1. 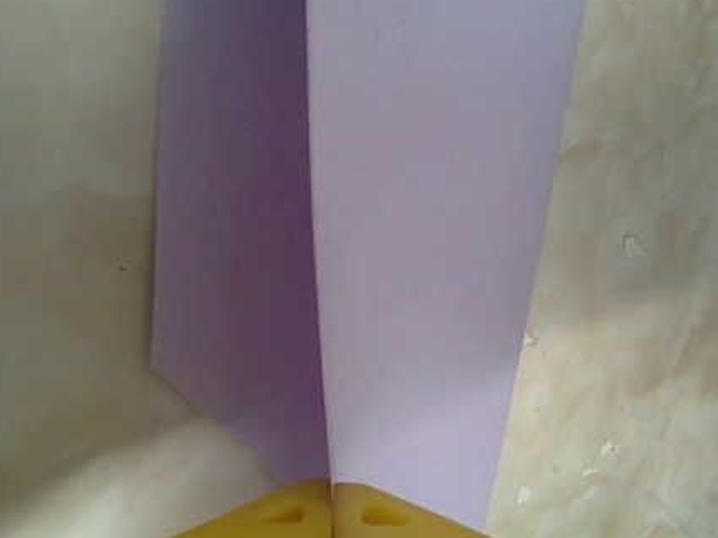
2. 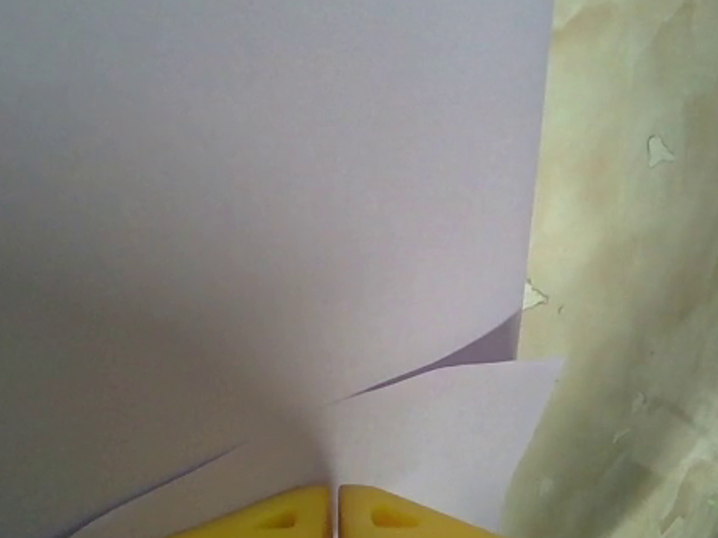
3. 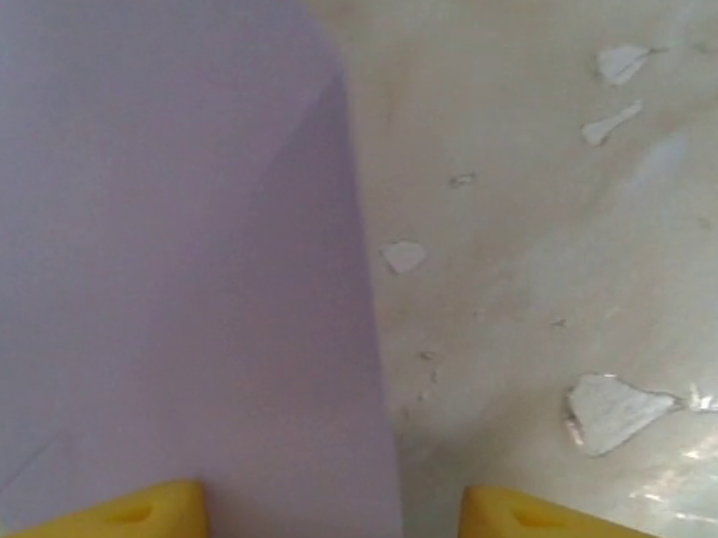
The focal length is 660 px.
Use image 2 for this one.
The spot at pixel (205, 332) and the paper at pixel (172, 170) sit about 2 centimeters from each other.
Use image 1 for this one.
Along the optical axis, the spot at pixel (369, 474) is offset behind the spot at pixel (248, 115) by 4 centimeters.
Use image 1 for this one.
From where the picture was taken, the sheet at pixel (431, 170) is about 13 centimeters away.
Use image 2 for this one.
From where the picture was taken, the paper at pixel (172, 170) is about 6 centimeters away.
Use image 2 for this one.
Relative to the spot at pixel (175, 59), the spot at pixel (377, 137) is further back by 2 centimeters.
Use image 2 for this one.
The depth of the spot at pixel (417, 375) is 10 centimeters.
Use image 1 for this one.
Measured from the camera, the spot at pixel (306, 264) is 11 centimeters away.
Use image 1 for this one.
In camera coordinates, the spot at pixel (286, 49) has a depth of 10 centimeters.
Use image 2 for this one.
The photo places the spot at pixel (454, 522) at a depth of 8 centimeters.
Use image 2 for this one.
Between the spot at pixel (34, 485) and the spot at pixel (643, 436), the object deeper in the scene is the spot at pixel (643, 436).
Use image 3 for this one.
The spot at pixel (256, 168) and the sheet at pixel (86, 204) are 3 centimeters apart.
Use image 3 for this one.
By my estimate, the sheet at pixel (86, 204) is 12 centimeters from the camera.
